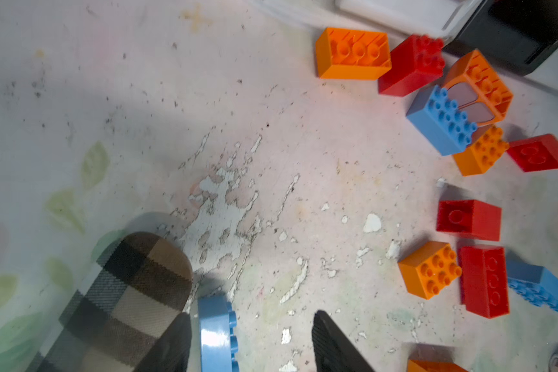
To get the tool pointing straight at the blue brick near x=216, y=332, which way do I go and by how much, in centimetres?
Left by 2.3 centimetres, down by 5.4 centimetres.
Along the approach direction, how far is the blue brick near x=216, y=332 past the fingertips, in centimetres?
2.7 centimetres.
